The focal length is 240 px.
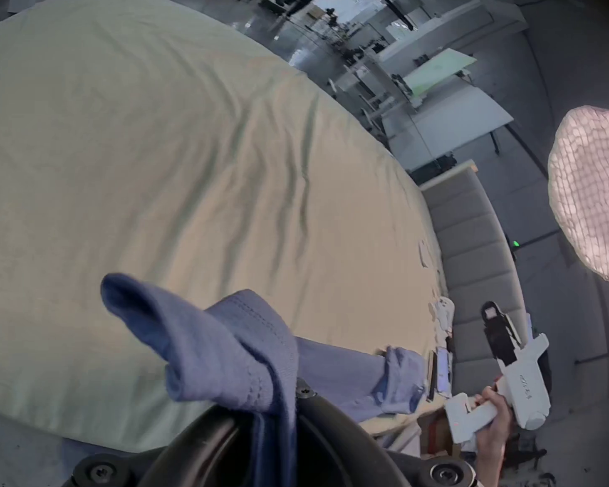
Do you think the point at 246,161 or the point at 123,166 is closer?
the point at 123,166

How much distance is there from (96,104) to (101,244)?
228 mm

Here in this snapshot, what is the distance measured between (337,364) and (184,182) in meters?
0.319

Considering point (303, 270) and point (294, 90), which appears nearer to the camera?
point (303, 270)

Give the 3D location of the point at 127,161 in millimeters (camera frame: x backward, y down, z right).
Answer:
(-225, -109, -209)

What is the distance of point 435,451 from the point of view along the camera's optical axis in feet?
4.180

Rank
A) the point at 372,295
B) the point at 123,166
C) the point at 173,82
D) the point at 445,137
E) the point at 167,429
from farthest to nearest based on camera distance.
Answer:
the point at 445,137 → the point at 372,295 → the point at 173,82 → the point at 123,166 → the point at 167,429

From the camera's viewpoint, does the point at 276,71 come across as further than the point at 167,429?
Yes

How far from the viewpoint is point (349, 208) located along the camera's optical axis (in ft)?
1.786

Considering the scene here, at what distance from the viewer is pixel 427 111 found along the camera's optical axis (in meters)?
2.996

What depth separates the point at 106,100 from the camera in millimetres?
224

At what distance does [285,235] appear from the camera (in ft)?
1.181

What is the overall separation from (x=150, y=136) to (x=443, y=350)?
3.330ft

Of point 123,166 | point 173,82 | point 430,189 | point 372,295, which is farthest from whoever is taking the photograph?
point 430,189

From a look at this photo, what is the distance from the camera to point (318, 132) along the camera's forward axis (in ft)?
2.010

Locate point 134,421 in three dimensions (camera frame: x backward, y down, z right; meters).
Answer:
(-0.133, 0.159, -0.152)

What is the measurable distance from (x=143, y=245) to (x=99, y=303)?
7.7 centimetres

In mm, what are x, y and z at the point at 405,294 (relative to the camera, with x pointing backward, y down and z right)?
(-617, 134, 284)

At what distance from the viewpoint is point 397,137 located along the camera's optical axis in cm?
327.8

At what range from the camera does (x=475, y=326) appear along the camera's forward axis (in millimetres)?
793

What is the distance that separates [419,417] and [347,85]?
3938 mm

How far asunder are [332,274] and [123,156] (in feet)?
1.192

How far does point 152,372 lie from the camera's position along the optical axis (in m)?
0.167
